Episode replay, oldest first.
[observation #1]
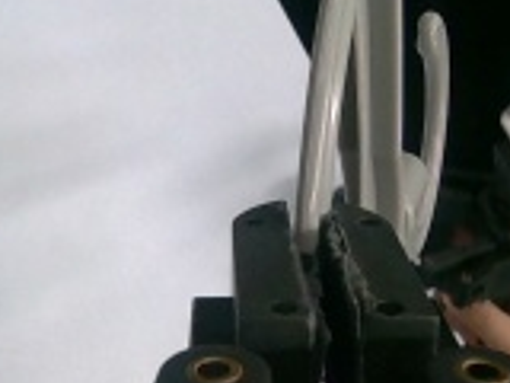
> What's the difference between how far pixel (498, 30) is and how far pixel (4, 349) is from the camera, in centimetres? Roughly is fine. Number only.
103
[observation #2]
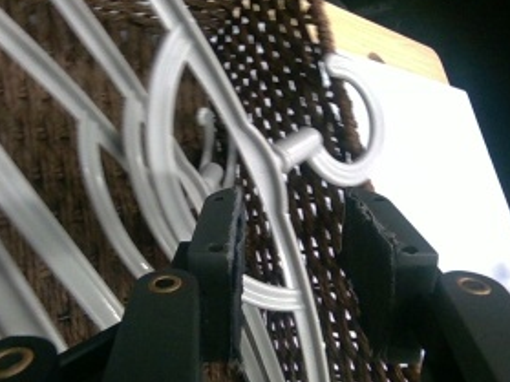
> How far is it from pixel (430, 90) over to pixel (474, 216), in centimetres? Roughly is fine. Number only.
20
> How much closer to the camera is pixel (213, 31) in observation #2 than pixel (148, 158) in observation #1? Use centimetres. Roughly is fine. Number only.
8
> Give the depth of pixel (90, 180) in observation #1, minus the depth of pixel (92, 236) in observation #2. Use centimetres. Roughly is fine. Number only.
12
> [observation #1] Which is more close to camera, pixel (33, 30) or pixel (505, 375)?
pixel (505, 375)
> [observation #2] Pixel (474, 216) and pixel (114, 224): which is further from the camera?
pixel (474, 216)
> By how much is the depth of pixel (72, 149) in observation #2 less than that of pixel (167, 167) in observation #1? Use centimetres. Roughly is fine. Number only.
16
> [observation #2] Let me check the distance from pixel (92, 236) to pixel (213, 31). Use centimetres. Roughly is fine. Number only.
18
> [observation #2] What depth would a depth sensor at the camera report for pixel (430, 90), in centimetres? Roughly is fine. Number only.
61
